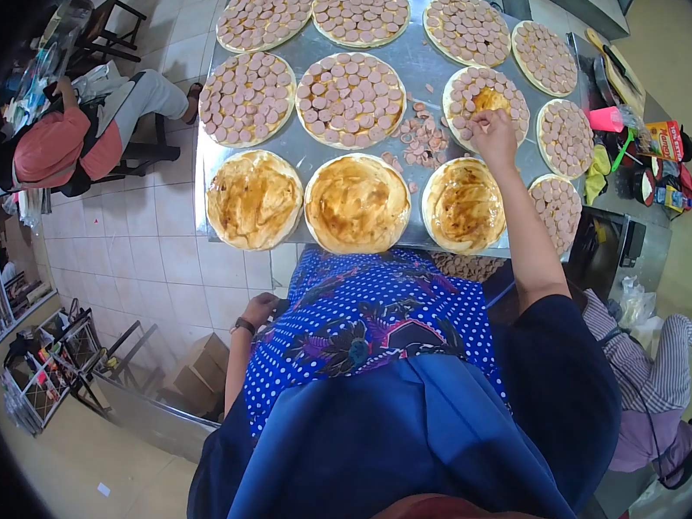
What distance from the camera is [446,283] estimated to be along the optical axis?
0.890 feet

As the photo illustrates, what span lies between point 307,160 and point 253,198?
12.7 cm

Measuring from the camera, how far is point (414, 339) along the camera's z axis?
181mm

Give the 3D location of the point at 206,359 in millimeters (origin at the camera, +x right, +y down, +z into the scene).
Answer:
(-855, 597, 1370)

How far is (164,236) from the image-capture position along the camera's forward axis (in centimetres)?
134.5

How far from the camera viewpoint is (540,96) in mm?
415

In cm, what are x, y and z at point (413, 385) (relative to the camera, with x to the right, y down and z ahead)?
(4.9, 9.4, 17.9)

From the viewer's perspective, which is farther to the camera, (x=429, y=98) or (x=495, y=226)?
(x=495, y=226)

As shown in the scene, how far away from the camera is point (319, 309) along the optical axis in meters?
0.252

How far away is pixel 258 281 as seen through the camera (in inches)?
55.25

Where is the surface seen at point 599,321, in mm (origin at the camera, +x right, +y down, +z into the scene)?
(782, 201, 530)

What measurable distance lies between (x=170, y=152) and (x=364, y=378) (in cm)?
152.5

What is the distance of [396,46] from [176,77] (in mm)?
1428

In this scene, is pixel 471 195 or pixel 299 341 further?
pixel 471 195

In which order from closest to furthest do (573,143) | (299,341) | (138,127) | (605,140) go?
(299,341) < (573,143) < (605,140) < (138,127)

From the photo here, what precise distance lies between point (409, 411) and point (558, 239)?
0.589 meters

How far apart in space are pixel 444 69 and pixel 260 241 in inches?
20.17

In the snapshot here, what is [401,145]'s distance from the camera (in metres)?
0.466

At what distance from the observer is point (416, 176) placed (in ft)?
1.594

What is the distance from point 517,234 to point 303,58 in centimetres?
50.8

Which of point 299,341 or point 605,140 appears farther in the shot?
point 605,140

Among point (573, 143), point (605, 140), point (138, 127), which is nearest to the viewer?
point (573, 143)

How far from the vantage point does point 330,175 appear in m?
0.477
